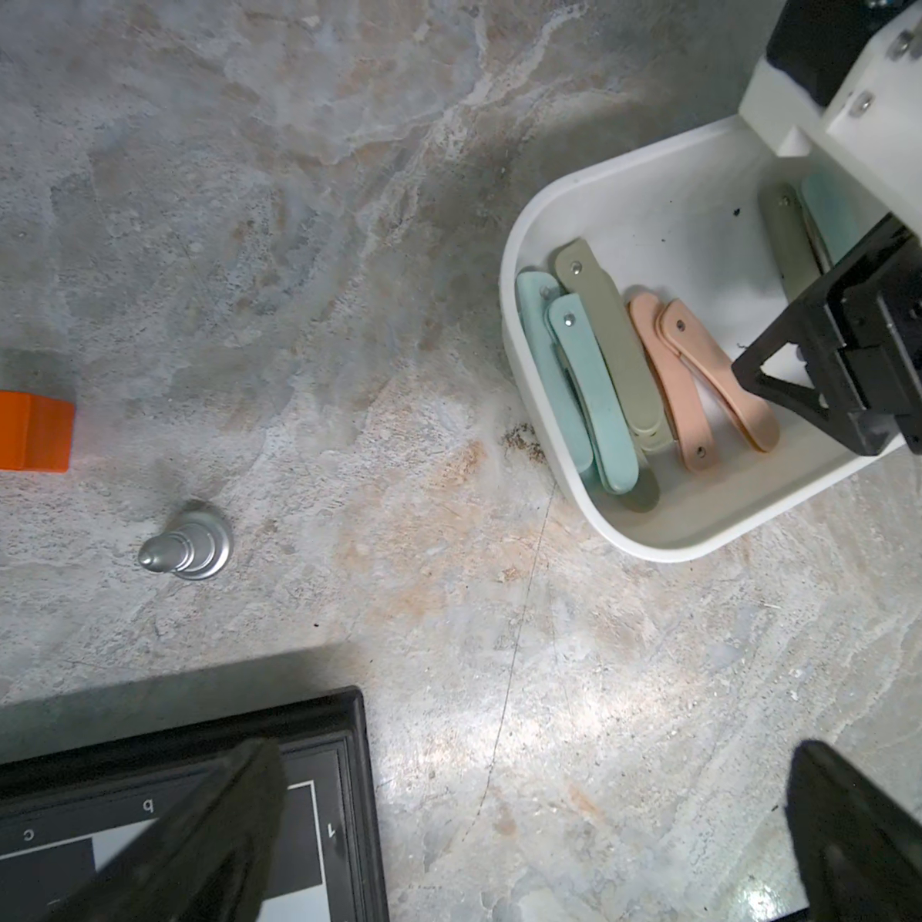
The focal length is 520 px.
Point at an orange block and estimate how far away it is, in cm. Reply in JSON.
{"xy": [1, 429], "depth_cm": 20.0}
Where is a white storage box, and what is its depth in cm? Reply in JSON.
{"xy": [654, 203], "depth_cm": 27.1}
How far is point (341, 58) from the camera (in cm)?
25.9
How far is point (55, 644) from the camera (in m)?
0.23
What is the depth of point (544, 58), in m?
0.28
